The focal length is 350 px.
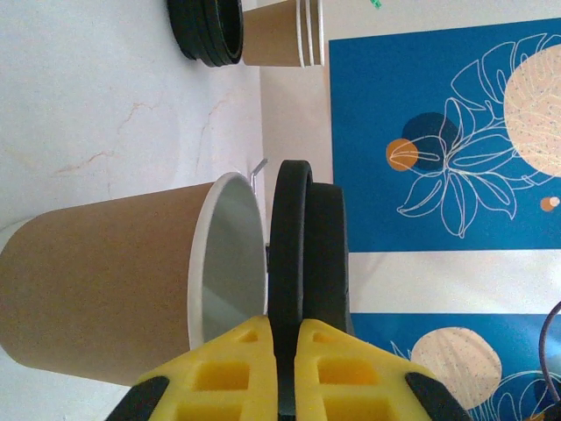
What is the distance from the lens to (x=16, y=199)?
0.139m

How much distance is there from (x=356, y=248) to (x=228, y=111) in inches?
15.34

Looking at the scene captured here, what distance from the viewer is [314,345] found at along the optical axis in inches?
2.98

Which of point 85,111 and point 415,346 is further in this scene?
point 415,346

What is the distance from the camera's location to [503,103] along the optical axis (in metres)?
0.630

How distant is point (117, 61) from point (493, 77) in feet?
2.185

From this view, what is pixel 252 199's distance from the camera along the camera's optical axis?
0.158 m

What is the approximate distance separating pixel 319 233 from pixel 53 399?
14.8cm

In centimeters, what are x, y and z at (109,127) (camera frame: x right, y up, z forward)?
(-10.0, 4.8, 19.9)

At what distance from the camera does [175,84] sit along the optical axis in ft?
0.935

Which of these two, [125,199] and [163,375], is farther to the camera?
[125,199]

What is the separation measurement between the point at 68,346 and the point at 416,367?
0.353 feet

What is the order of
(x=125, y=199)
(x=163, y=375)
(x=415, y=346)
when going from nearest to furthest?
1. (x=163, y=375)
2. (x=125, y=199)
3. (x=415, y=346)

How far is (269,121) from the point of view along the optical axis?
2.251 feet

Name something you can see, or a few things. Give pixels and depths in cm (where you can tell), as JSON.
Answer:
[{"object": "lid", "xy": [303, 246]}, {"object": "brown paper cup", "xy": [105, 281], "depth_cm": 10.6}]

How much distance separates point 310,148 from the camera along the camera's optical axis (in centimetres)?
68.2

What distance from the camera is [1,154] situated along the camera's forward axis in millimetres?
133

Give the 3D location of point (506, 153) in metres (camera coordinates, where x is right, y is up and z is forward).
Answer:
(0.420, 0.106, 0.636)
